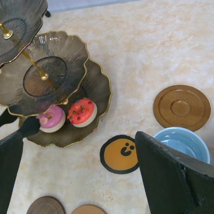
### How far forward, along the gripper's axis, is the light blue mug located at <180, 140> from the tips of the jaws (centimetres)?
10.1

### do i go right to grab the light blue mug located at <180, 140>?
Yes

